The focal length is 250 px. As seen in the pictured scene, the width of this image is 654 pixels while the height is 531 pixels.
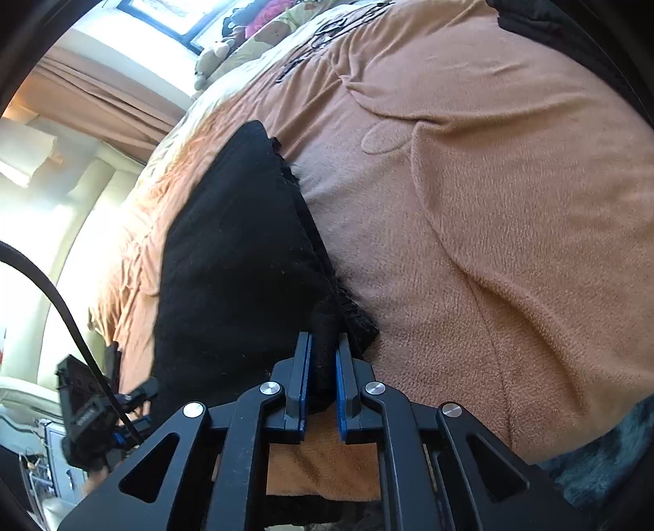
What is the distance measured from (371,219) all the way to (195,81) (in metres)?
1.581

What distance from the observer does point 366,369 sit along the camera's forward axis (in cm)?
9.4

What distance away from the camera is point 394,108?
195 millimetres

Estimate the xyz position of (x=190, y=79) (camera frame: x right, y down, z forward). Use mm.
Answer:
(-767, -1130, 1008)

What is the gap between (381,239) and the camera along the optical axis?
163 mm

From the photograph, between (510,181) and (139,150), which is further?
(139,150)

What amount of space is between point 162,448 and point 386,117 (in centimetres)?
26.6

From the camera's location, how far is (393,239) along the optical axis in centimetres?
15.8

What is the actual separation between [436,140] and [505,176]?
0.195 feet

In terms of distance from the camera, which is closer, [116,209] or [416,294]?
[416,294]

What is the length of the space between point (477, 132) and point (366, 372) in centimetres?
17.2

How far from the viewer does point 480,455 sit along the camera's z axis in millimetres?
52

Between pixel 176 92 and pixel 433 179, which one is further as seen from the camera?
pixel 176 92

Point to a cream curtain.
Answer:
[102,102]

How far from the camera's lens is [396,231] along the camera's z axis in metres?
0.158

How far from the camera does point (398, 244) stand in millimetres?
154

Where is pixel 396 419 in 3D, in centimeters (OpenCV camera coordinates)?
(2.1, 4.1, 6.4)

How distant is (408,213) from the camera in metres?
0.158
